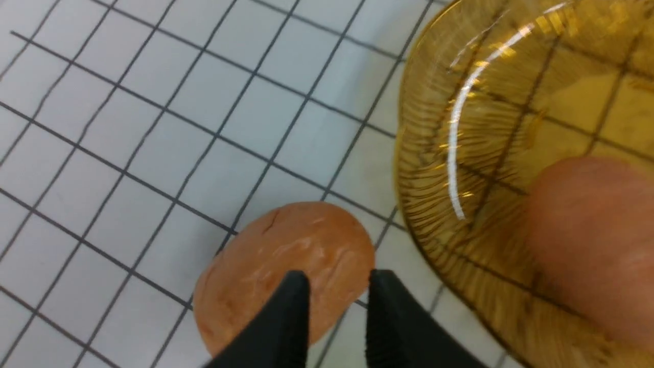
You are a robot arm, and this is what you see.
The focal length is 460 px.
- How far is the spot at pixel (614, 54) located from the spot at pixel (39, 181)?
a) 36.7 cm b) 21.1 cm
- a
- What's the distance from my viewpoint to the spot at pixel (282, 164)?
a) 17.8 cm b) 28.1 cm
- b
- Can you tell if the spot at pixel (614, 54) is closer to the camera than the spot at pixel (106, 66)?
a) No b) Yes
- b
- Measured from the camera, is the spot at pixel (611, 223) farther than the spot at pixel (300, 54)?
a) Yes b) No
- b
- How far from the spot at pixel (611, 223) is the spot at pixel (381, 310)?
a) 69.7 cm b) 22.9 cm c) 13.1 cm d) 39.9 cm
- c
